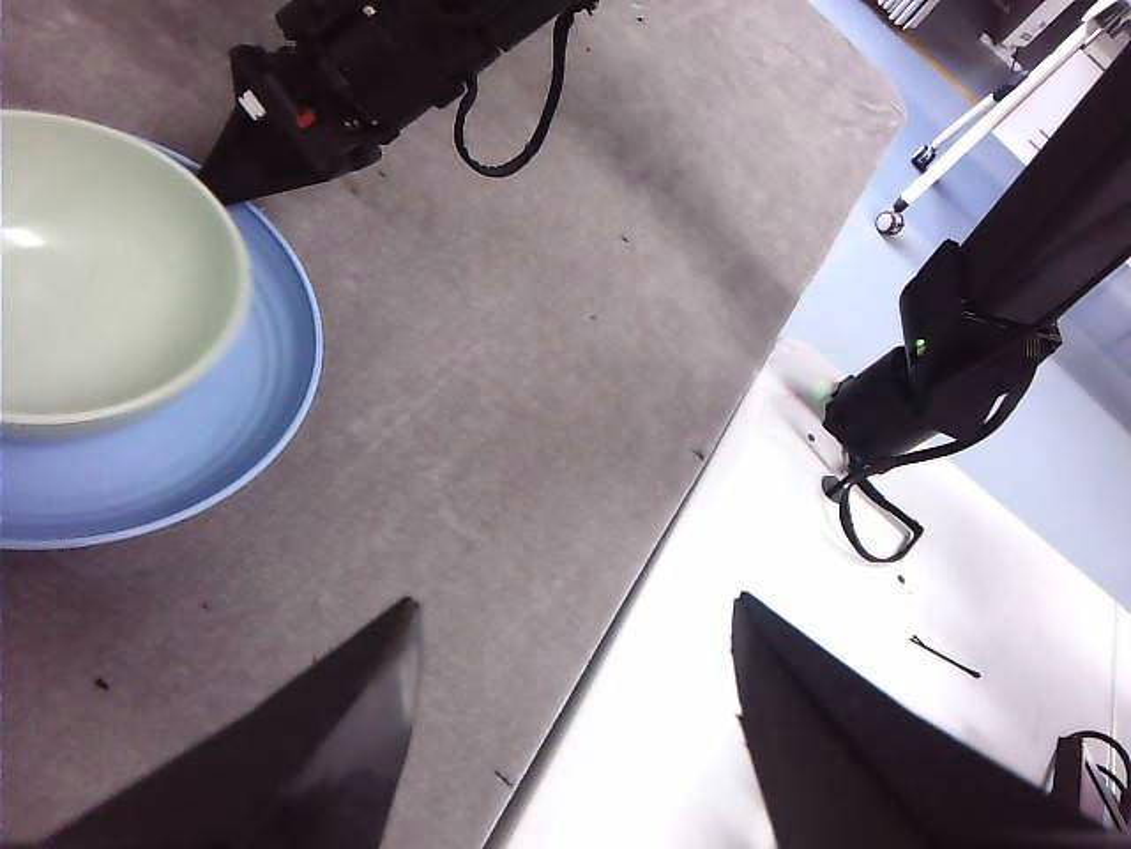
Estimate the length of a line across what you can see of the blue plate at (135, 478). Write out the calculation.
Actual size ≈ 16.1 cm
Opposite edges: (33, 549), (306, 280)
Size in pixels = √((306 - 33)² + (549 - 280)²) = 383 px
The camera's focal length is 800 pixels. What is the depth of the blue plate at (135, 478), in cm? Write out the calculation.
Distance = focal length · actual size / size in pixels = 800 · 16.1 / 383 = 33.6 cm
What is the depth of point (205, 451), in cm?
33.5
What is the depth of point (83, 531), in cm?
29.0
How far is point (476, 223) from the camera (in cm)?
48.7
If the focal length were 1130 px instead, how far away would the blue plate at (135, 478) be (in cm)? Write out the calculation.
Distance = focal length · actual size / size in pixels = 1130 · 16.1 / 383 = 47.5 cm
